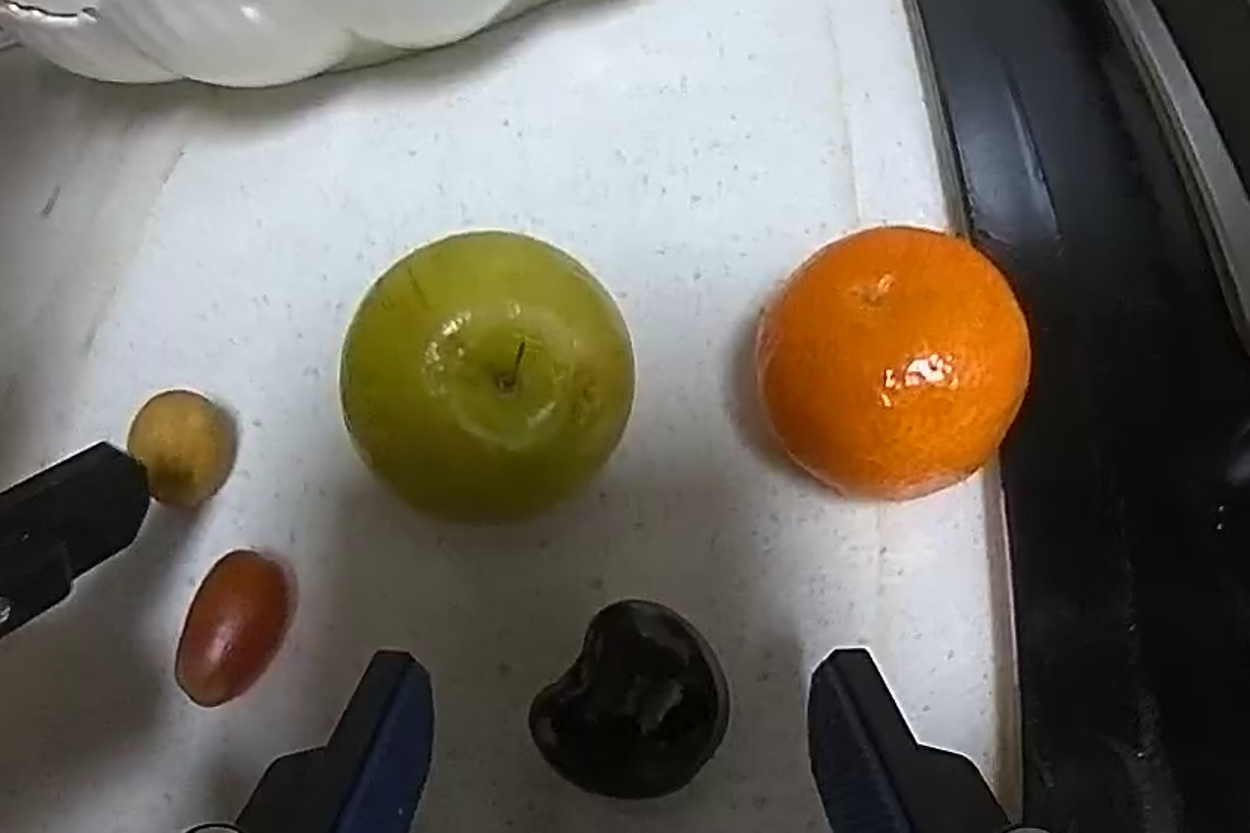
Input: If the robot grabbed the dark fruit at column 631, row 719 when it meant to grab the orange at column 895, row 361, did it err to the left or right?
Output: left
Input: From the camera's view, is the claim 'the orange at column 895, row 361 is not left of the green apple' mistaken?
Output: no
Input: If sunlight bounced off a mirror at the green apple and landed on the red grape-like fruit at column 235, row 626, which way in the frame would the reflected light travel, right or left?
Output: left
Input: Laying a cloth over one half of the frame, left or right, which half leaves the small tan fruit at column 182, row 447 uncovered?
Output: right
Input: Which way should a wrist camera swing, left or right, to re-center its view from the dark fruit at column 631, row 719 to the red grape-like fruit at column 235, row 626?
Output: left
